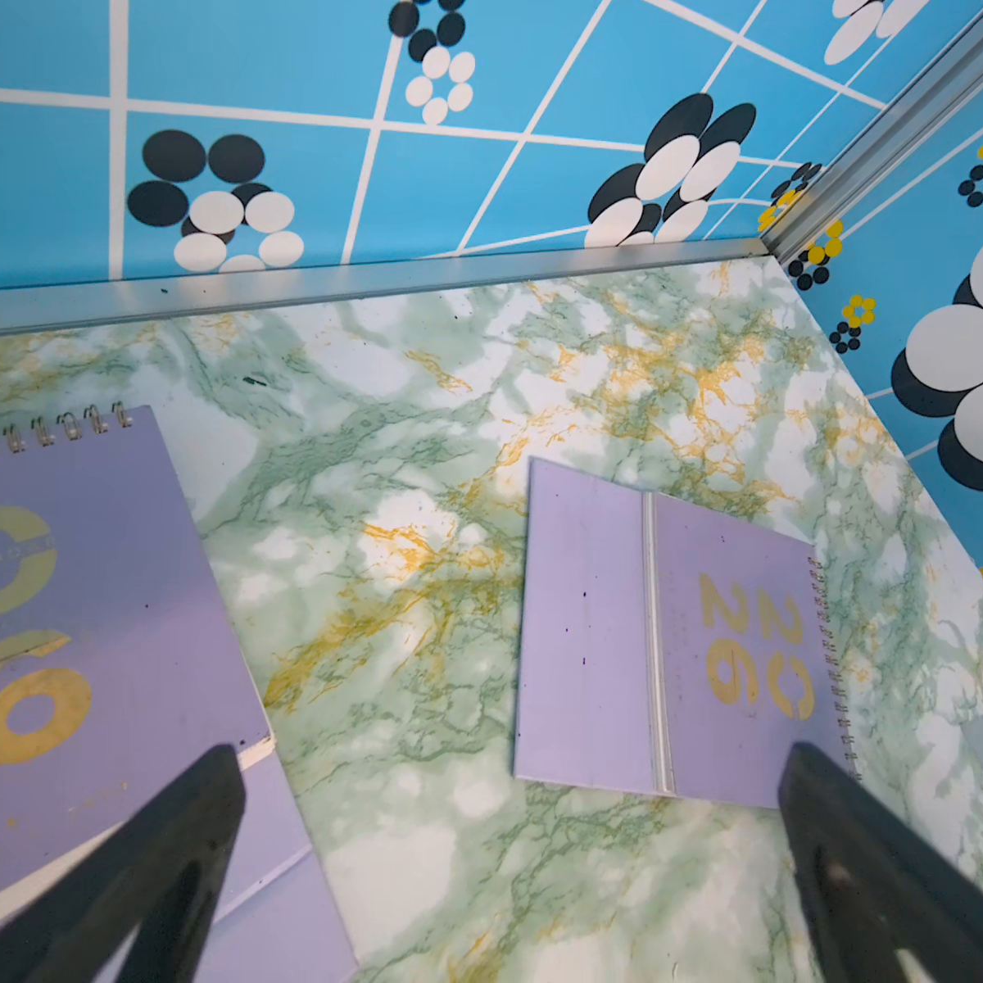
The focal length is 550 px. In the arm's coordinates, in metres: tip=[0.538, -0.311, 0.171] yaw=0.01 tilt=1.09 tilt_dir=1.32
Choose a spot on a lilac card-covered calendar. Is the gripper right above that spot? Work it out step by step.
Lilac card-covered calendar: pixel (680, 677)
Spot straight below the gripper: (331, 802)
Gap right in the image ≈ 0.180 m
Gap up in the image ≈ 0.057 m
Image right, in the arm's axes = (cos(yaw), sin(yaw)) = (cos(0.01), sin(0.01)) = (1.000, 0.010)
Image up, in the arm's axes = (-sin(yaw), cos(yaw)) = (-0.010, 1.000)
Move = gap right × image right + gap up × image up = 0.180 × (1.000, 0.010) + 0.057 × (-0.010, 1.000) = (0.179, 0.059) m
Goal = tip + move = (0.538, -0.311) + (0.179, 0.059) = (0.717, -0.252) m
Distance to move = √(0.179² + 0.059²) = 0.188 m
Lined up (within 0.02 m)? 0.188 ≥ 0.02, so no
